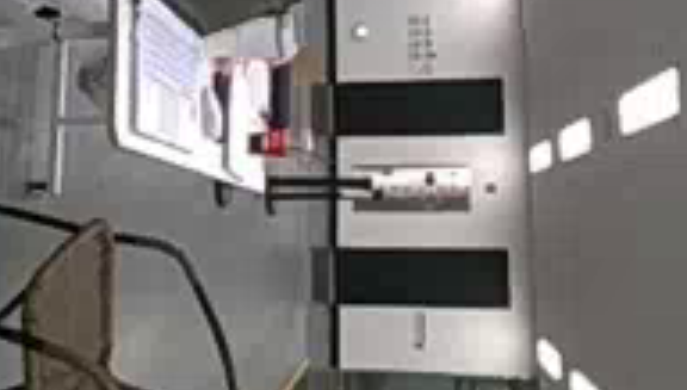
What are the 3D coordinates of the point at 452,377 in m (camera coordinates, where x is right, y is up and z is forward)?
(1.315, -2.237, 10.134)

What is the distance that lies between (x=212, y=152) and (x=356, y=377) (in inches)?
346.83

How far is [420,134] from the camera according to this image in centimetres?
923.8

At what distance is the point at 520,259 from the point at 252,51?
848.4cm

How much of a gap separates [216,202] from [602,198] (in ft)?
11.40

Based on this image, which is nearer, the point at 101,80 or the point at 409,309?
the point at 101,80

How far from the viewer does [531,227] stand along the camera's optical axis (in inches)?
377.40

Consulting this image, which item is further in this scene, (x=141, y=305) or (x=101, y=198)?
(x=141, y=305)

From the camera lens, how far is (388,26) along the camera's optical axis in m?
8.74

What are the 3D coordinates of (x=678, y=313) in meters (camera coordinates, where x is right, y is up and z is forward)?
(2.035, -0.707, 5.104)

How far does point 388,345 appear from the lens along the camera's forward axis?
398.74 inches

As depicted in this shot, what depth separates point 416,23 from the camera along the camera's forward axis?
343.66 inches

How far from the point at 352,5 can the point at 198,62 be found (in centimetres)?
740.8

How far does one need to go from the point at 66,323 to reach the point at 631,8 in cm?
506.5

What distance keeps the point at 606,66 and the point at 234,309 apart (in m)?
3.53

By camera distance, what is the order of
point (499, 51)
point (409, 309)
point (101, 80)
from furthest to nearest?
1. point (409, 309)
2. point (499, 51)
3. point (101, 80)

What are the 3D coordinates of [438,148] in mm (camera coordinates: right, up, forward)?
(1096, 571, 9372)

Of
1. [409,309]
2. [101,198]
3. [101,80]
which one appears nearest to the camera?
[101,80]

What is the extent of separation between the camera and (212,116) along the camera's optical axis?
1.65 meters

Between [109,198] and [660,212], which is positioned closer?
[109,198]

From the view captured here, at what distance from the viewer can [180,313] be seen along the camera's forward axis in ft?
13.76

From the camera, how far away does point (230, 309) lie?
5.23 meters

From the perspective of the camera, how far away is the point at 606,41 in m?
6.33
